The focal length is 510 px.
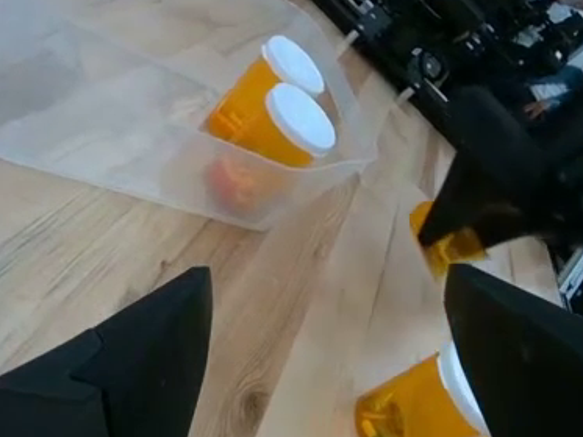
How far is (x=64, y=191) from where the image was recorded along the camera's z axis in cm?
22.7

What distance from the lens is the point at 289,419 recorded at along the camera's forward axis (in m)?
0.241

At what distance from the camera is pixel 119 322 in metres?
0.078

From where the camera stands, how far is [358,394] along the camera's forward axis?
28.3 centimetres

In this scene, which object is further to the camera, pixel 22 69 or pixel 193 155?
pixel 193 155

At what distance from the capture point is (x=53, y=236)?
21.1cm

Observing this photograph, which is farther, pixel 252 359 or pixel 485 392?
pixel 252 359

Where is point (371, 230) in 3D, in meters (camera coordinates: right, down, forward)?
(0.063, 0.009, 0.406)

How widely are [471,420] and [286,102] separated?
0.177m

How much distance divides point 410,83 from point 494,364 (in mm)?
653

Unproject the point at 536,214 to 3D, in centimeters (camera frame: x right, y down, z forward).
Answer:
(16.9, -0.3, 34.8)

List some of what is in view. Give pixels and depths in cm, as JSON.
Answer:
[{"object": "basket", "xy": [97, 117], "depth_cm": 20.4}]

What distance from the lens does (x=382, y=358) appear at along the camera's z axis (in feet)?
1.041

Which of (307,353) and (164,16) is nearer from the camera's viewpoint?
(307,353)

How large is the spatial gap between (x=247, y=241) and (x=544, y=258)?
0.558 meters

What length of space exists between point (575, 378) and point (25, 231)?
0.656 feet

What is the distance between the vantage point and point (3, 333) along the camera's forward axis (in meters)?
0.176

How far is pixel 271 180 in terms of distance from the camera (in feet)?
0.831
